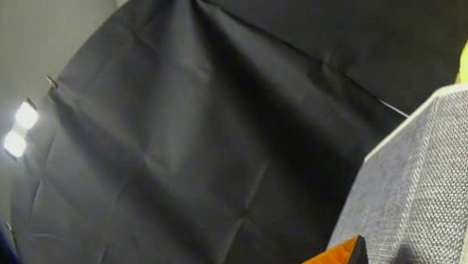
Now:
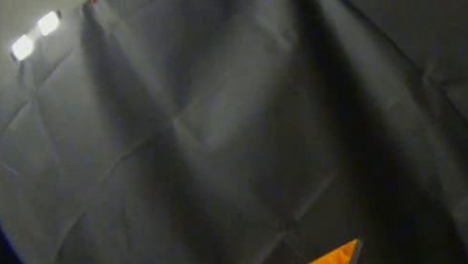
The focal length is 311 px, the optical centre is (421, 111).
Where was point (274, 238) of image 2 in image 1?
[238, 225]
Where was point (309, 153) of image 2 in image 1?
[244, 153]
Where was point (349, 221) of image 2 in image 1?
[288, 198]
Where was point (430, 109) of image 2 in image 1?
[331, 93]
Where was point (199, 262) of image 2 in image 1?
[195, 258]
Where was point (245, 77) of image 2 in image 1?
[184, 108]
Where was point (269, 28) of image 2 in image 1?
[189, 65]
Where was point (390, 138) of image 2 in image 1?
[305, 125]
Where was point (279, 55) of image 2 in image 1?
[203, 84]
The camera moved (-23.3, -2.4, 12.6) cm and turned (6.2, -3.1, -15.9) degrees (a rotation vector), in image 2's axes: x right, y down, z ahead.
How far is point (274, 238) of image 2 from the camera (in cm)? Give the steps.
Match in image 1: (238, 225)
Lens distortion: too large to triangulate
Estimated depth ≈ 54.0 cm
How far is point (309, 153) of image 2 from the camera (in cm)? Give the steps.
Match in image 1: (244, 153)
Lens distortion: too large to triangulate
Estimated depth ≈ 63.8 cm
